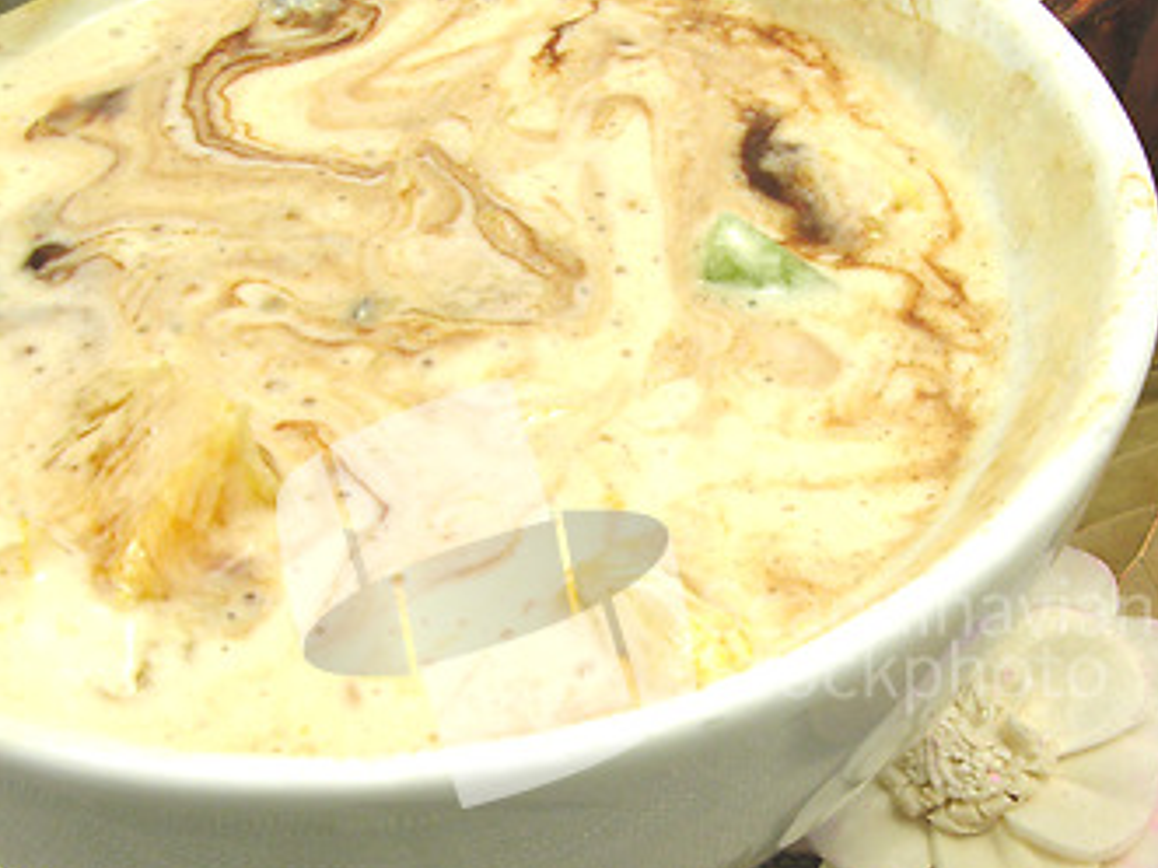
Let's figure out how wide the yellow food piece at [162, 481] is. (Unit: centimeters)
2.1 centimeters
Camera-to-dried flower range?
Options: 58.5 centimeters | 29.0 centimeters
29.0 centimeters
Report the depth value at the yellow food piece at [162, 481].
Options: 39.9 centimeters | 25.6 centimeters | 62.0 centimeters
25.6 centimeters
